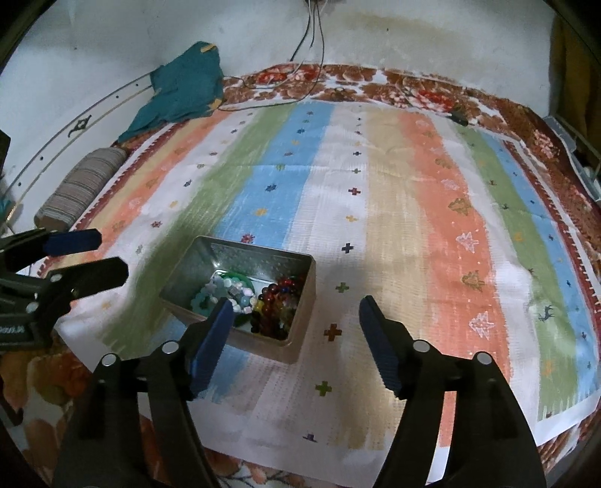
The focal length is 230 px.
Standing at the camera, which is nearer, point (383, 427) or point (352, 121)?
point (383, 427)

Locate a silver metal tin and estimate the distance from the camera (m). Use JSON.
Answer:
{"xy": [304, 301], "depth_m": 0.192}

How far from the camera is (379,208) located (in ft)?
1.088

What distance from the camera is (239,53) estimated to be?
0.789m

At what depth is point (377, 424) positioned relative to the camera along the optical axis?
0.152m

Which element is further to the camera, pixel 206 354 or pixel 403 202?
pixel 403 202

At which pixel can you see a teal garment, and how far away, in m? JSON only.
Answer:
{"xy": [180, 90], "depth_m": 0.699}

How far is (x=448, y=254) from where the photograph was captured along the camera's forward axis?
275 mm

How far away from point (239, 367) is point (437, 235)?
1.007 feet

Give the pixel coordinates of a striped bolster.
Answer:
(81, 188)

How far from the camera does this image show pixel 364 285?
25.7 centimetres

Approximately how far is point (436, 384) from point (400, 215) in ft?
0.983

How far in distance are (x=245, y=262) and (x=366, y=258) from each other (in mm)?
148

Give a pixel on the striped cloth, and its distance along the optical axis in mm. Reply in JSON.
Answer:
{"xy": [376, 188], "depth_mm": 358}

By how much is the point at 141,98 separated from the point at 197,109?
501 mm

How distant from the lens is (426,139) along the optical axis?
46.7 centimetres

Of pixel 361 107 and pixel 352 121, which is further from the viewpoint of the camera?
pixel 361 107

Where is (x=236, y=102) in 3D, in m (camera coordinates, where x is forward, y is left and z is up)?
(0.736, 0.241, 0.543)

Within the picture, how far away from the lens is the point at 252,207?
36.4cm

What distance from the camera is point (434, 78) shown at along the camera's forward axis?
66.1cm

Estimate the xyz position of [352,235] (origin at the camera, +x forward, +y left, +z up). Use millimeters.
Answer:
(306, -71, 14)
